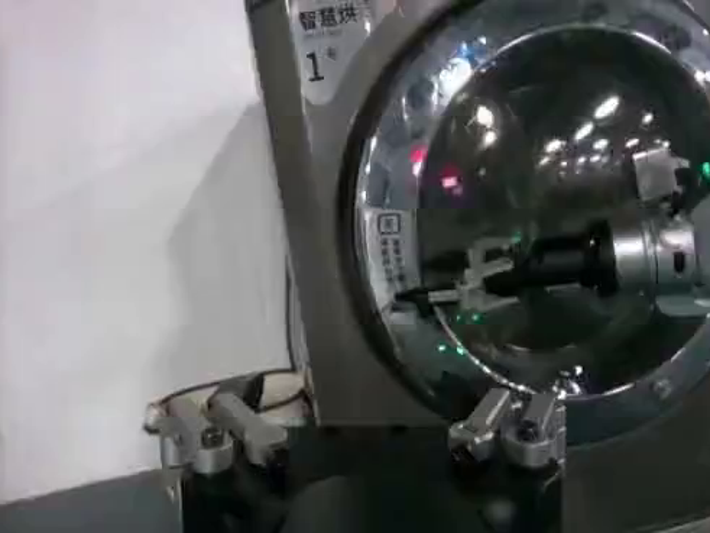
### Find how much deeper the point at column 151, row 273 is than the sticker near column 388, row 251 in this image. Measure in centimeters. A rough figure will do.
62 cm

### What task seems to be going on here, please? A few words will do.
Reaching to open a machine's round door

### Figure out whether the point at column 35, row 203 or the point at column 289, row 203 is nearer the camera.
The point at column 289, row 203

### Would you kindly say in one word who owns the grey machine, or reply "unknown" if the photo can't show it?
Unknown

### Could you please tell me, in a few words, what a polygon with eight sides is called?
It's called an octagon

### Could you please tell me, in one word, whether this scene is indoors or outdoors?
Indoors

